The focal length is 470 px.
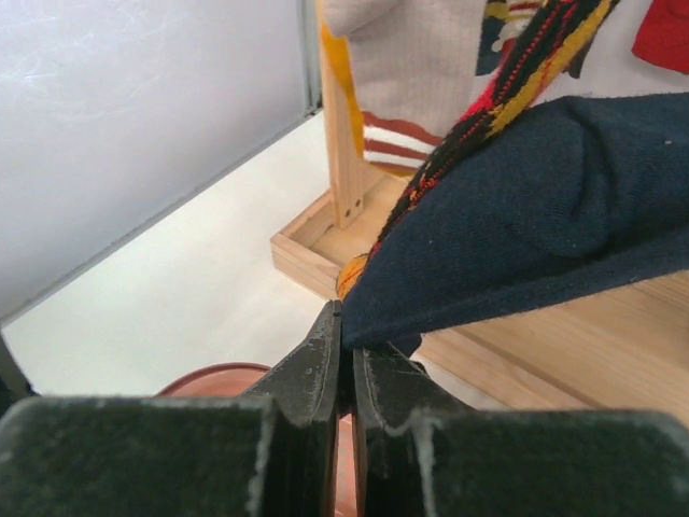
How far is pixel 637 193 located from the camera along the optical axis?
0.354 ft

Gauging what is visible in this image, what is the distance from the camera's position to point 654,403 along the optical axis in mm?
447

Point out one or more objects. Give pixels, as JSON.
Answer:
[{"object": "argyle sock", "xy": [528, 65]}, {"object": "navy sock", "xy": [592, 194]}]

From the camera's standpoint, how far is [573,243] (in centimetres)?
10.8

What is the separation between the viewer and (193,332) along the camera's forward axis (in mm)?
513

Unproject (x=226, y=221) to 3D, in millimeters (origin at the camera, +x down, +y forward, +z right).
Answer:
(-50, 624, -158)

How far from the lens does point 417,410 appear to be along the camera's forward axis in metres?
0.070

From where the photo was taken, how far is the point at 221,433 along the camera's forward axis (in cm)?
3.3

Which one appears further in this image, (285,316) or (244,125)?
(244,125)

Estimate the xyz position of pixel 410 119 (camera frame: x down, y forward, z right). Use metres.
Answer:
(-0.092, 0.306, 0.044)

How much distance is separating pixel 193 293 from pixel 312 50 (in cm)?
45.3

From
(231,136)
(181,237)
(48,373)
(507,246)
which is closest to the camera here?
(507,246)

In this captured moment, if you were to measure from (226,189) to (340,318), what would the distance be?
0.577 meters

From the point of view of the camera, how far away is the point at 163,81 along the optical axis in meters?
0.601

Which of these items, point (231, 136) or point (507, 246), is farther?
point (231, 136)

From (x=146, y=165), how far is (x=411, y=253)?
2.036 ft

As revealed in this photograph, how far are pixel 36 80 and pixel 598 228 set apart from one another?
571 millimetres

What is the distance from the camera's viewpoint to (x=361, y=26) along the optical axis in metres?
0.247
